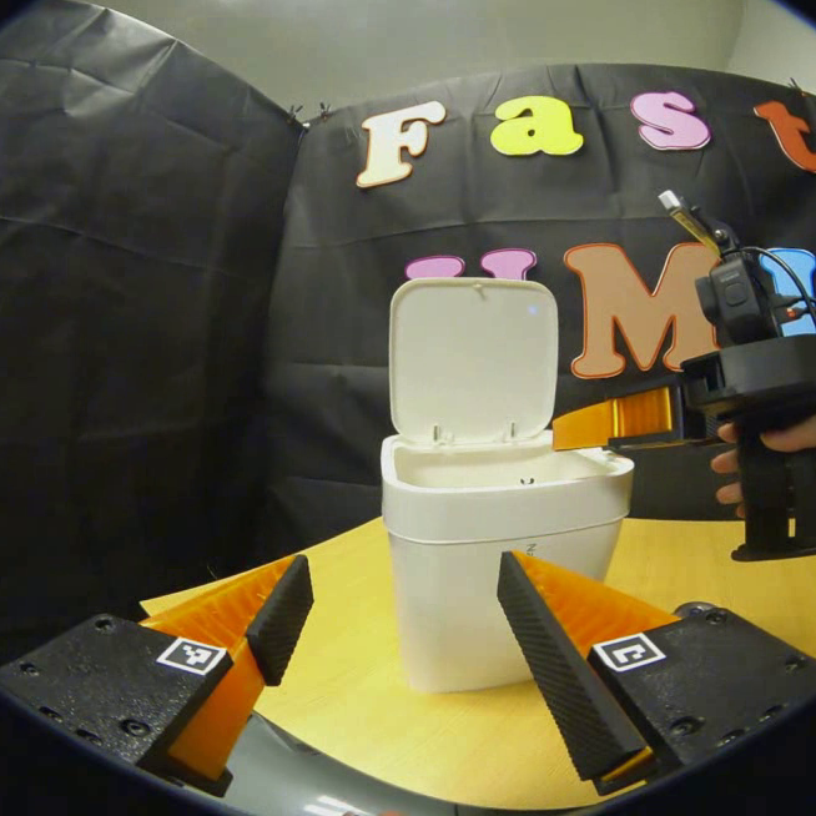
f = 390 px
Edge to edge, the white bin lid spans twenty centimetres.
